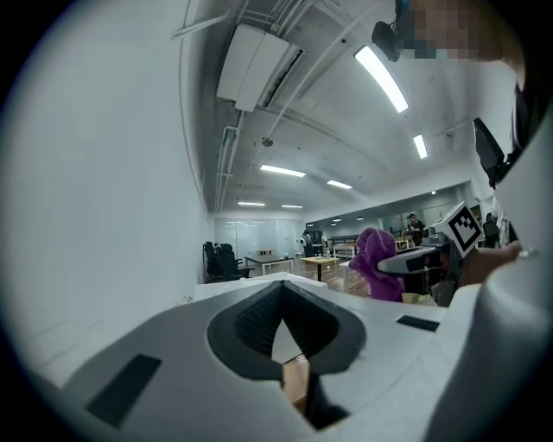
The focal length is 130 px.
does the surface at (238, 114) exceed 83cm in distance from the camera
yes
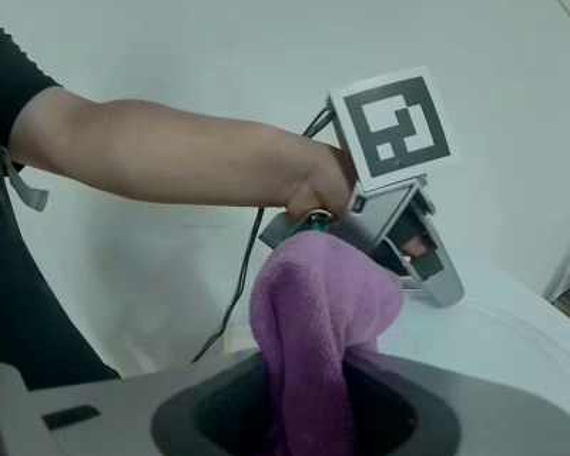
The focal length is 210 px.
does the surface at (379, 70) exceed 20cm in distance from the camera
yes
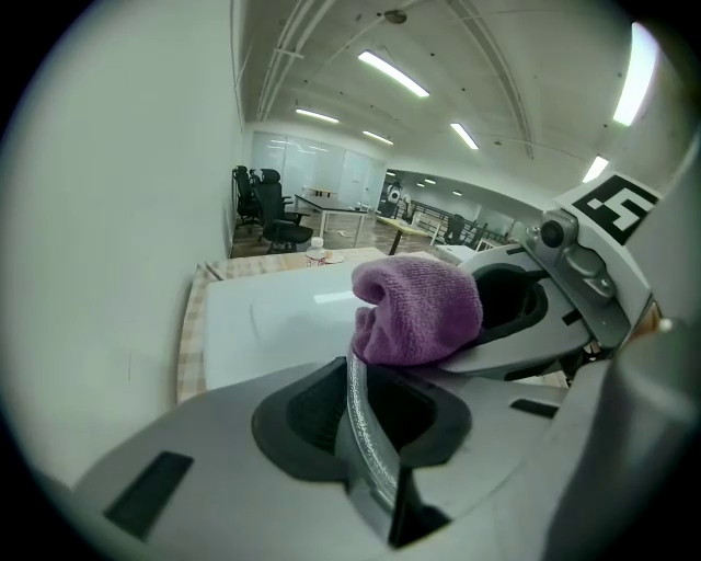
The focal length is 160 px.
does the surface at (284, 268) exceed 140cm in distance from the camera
no
